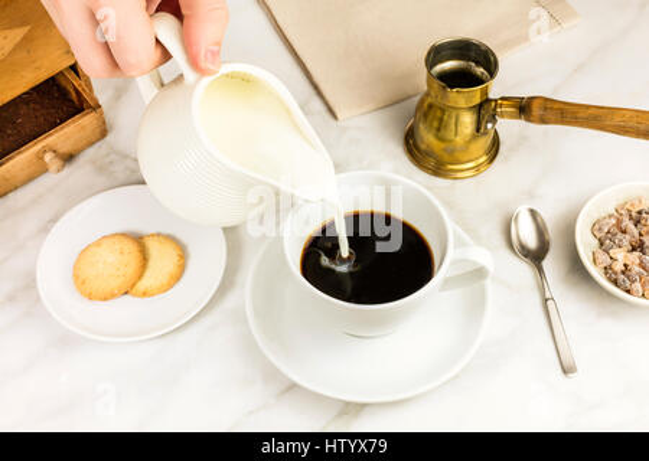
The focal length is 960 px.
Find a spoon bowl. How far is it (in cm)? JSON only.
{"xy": [530, 235], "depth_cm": 63.3}
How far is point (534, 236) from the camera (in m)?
0.632
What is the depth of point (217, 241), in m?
0.633
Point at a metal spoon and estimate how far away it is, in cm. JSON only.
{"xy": [535, 255], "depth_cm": 62.4}
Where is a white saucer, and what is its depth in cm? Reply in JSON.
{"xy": [352, 355], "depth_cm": 57.6}
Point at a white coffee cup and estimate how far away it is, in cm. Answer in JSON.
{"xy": [400, 208], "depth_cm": 57.6}
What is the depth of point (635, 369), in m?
0.586
